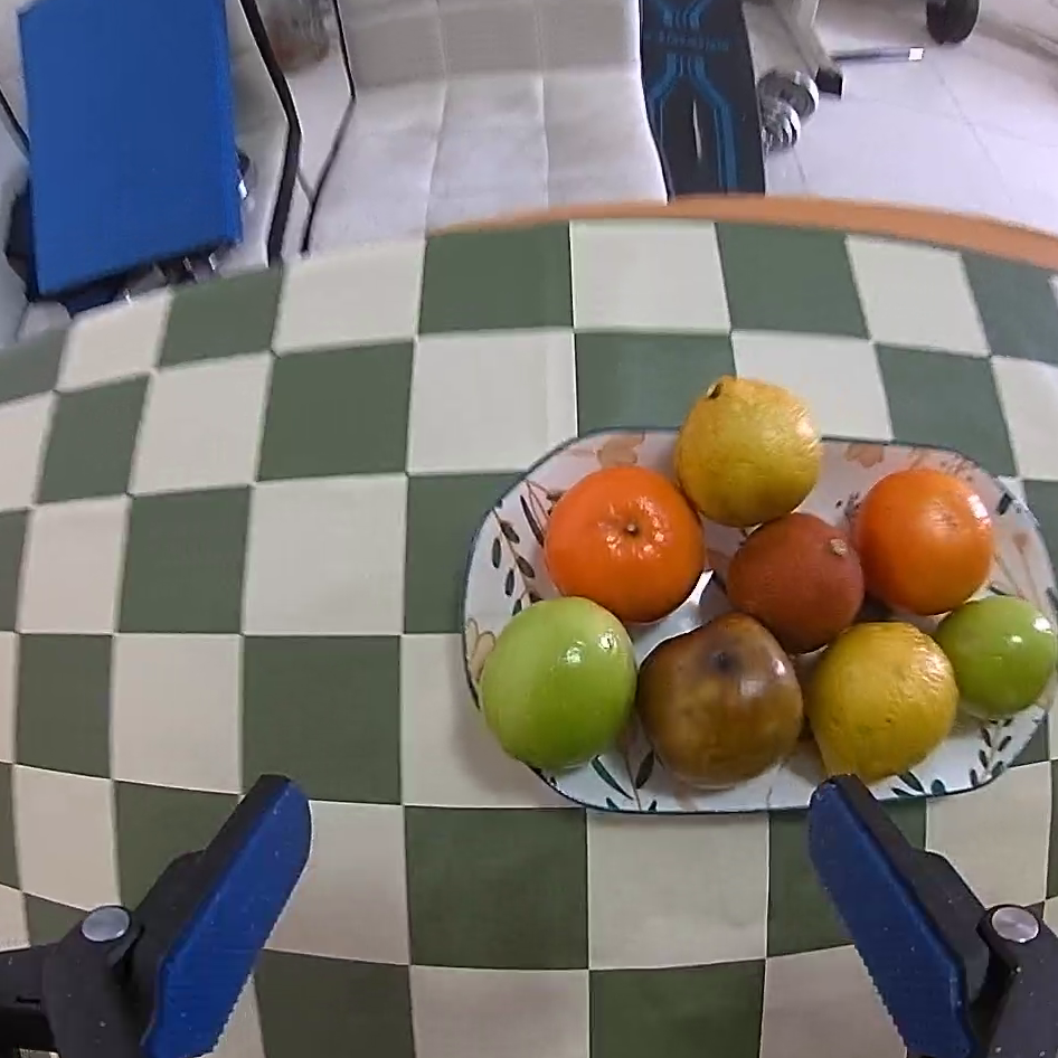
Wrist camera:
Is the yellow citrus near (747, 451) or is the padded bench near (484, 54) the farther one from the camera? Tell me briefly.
Probably the padded bench.
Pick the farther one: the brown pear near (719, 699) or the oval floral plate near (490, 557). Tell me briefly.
The oval floral plate, I'd say.
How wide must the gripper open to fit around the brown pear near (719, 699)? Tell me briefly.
It's about 5.8 cm across.
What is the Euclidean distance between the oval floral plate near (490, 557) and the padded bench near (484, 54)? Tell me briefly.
Around 83.5 cm.
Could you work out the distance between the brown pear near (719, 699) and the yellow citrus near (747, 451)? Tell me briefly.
About 8.7 cm apart.
